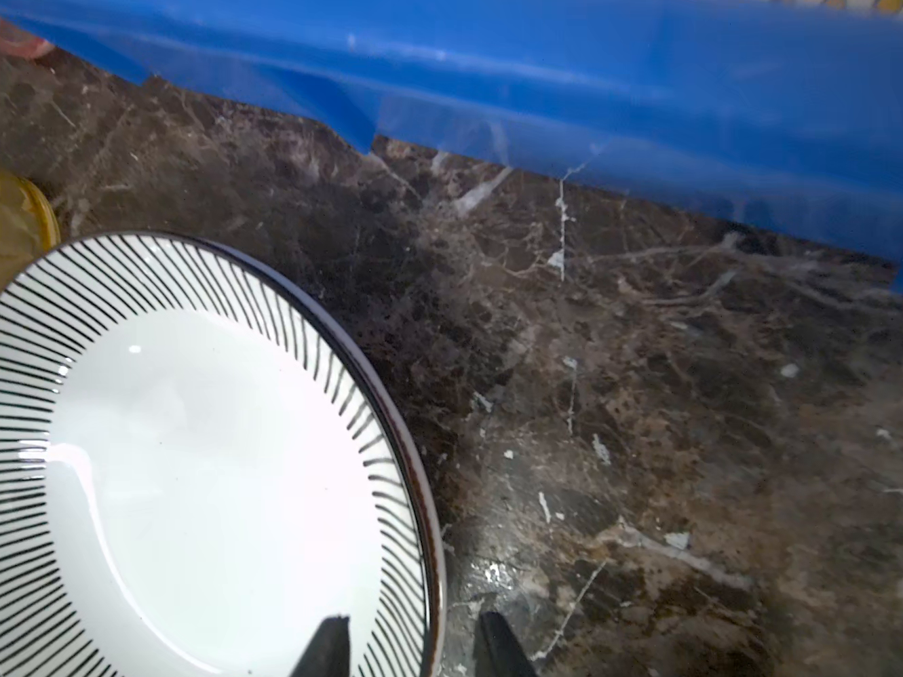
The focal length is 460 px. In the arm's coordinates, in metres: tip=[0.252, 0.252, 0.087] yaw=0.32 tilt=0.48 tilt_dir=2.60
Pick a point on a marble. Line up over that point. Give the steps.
Marble: at (745, 455)
Going straight down, the gripper lands at: (440, 575)
Offset right in the image ≈ 0.083 m
Offset up in the image ≈ 0.024 m
Image right, in the arm's axes = (cos(yaw), sin(yaw)) = (cos(0.32), sin(0.32)) = (0.949, 0.315)
Image up, in the arm's axes = (-sin(yaw), cos(yaw)) = (-0.315, 0.949)
Move = offset right × image right + offset up × image up = 0.083 × (0.949, 0.315) + 0.024 × (-0.315, 0.949) = (0.071, 0.049) m
Target = tip + move = (0.252, 0.252) + (0.071, 0.049) = (0.323, 0.301) m
Length of the move = √(0.071² + 0.049²) = 0.086 m
Already lined up (within 0.02 m)? 0.086 ≥ 0.02, so no
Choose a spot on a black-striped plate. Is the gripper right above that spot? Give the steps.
Black-striped plate: at (184, 480)
Going straight down, the gripper lands at: (440, 575)
Offset right in the image ≈ -0.113 m
Offset up in the image ≈ 0.004 m
Image right, in the arm's axes = (cos(yaw), sin(yaw)) = (cos(0.32), sin(0.32)) = (0.949, 0.315)
Image up, in the arm's axes = (-sin(yaw), cos(yaw)) = (-0.315, 0.949)
Move = offset right × image right + offset up × image up = -0.113 × (0.949, 0.315) + 0.004 × (-0.315, 0.949) = (-0.108, -0.032) m
Target = tip + move = (0.252, 0.252) + (-0.108, -0.032) = (0.144, 0.220) m
Length of the move = √((-0.108)² + (-0.032)²) = 0.113 m
Lined up (within 0.02 m)? 0.113 ≥ 0.02, so no
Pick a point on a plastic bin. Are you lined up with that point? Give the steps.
Plastic bin: at (849, 130)
Going straight down, the gripper lands at: (440, 575)
Offset right in the image ≈ 0.056 m
Offset up in the image ≈ 0.079 m
Image right, in the arm's axes = (cos(yaw), sin(yaw)) = (cos(0.32), sin(0.32)) = (0.949, 0.315)
Image up, in the arm's axes = (-sin(yaw), cos(yaw)) = (-0.315, 0.949)
Move = offset right × image right + offset up × image up = 0.056 × (0.949, 0.315) + 0.079 × (-0.315, 0.949) = (0.028, 0.093) m
Target = tip + move = (0.252, 0.252) + (0.028, 0.093) = (0.280, 0.345) m
Length of the move = √(0.028² + 0.093²) = 0.097 m
Lined up (within 0.02 m)? 0.097 ≥ 0.02, so no
